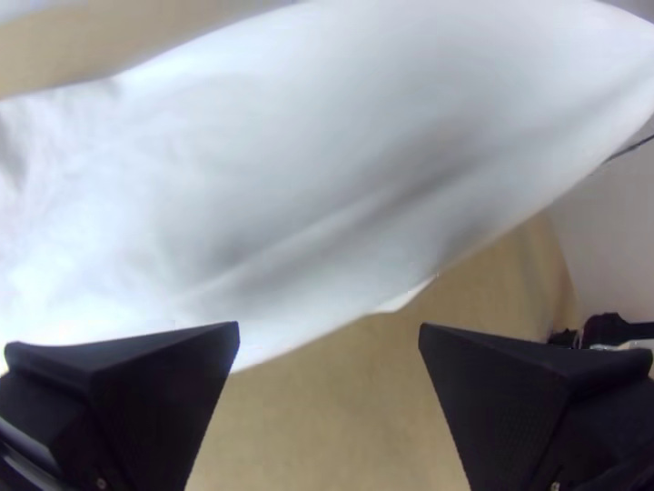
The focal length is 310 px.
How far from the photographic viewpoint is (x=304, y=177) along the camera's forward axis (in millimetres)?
242

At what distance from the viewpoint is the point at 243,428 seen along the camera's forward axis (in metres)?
0.17

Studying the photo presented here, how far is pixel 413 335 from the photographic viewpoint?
0.27 meters

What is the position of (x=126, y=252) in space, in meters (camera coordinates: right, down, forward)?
(-0.127, 0.004, 0.170)

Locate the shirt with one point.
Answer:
(213,181)

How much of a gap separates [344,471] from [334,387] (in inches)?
2.84

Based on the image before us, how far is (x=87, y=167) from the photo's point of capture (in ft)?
0.56

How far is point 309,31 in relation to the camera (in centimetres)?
25.1

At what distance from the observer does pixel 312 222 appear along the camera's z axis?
0.24 meters

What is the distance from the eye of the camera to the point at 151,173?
192 millimetres

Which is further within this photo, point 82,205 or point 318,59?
point 318,59

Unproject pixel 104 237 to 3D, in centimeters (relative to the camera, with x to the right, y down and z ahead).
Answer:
(-14.2, -0.6, 16.4)

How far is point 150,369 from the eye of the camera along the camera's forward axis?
0.06 meters

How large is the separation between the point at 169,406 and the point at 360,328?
0.647 feet

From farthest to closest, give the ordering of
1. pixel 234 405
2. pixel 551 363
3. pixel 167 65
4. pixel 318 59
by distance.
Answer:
pixel 318 59 → pixel 167 65 → pixel 234 405 → pixel 551 363

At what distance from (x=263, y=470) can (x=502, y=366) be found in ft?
0.61

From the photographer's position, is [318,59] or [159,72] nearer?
[159,72]

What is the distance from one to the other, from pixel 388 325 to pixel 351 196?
0.11 m
